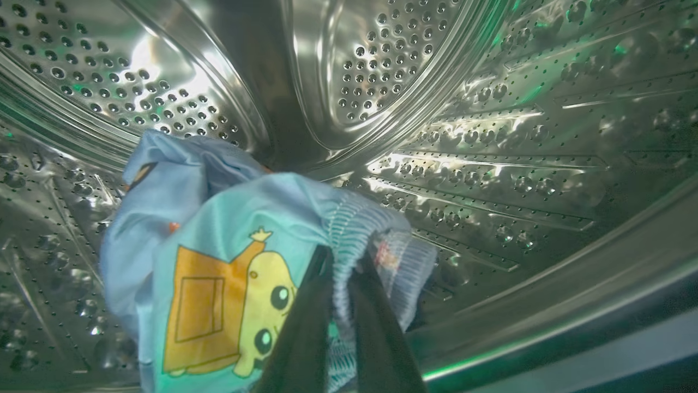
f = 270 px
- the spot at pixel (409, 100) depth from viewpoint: 0.33 meters
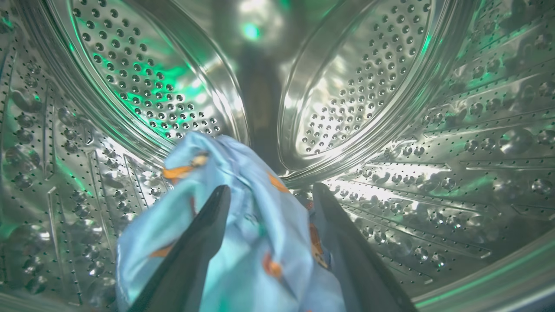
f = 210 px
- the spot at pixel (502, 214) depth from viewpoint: 0.18 meters
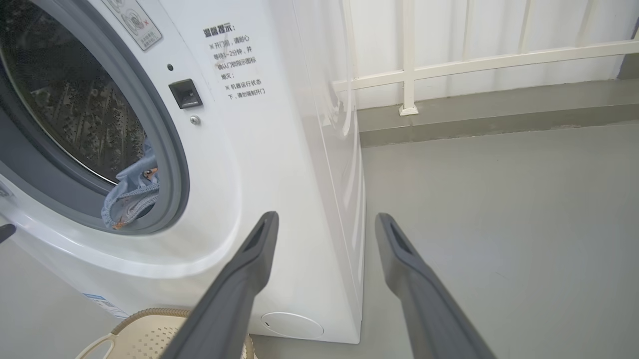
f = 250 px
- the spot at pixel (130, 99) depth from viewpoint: 0.21 meters
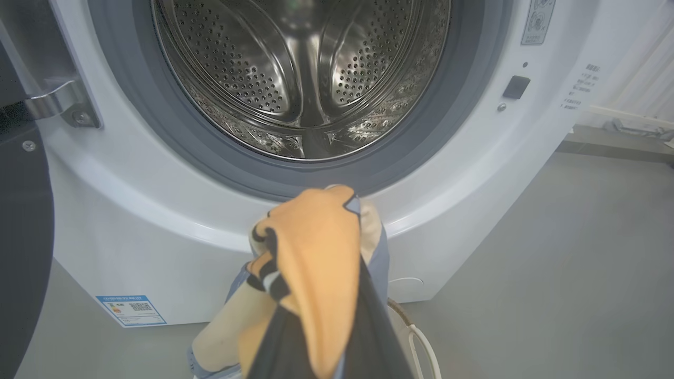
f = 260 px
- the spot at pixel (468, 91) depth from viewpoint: 0.26 meters
